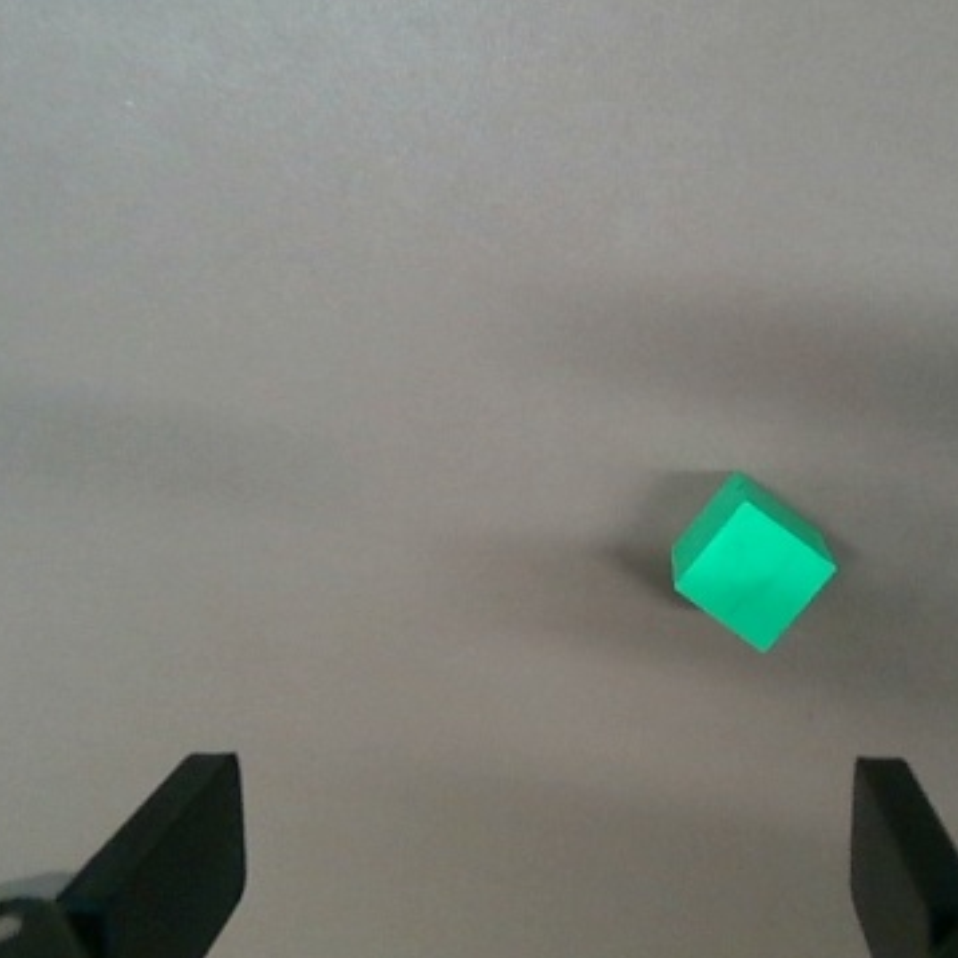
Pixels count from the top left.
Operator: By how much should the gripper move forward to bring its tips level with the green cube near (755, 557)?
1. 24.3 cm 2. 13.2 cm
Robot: 2. 13.2 cm
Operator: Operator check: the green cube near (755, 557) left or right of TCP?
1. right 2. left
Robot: 1. right
